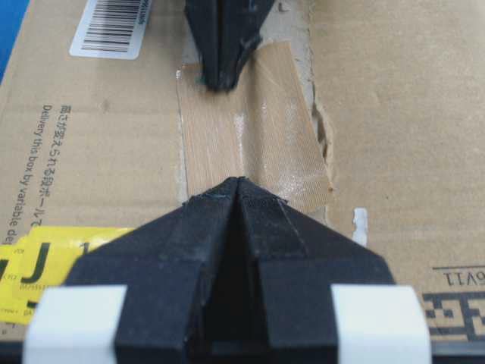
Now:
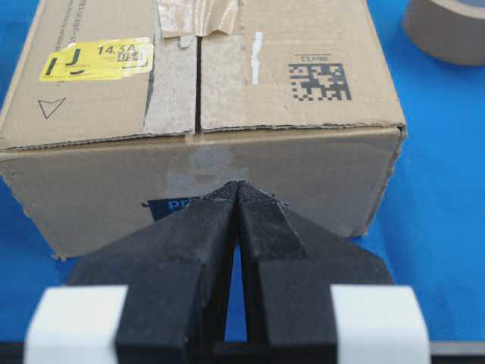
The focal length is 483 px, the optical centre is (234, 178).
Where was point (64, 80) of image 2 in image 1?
out of view
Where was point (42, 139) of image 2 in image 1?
out of view
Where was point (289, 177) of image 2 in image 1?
out of view
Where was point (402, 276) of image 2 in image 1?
out of view
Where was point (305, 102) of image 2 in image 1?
out of view
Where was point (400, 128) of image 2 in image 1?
out of view
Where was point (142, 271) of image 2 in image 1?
on the gripper
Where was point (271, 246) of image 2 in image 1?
on the gripper
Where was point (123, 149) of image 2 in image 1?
out of view
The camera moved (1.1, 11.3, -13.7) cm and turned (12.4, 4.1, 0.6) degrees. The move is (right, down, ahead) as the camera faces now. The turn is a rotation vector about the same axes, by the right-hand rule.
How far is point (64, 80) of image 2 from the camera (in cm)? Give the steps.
In image 1: out of view, so can't triangulate
Depth ≈ 26.1 cm
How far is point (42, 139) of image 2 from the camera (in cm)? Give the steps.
In image 1: out of view, so can't triangulate
Depth ≈ 23.5 cm
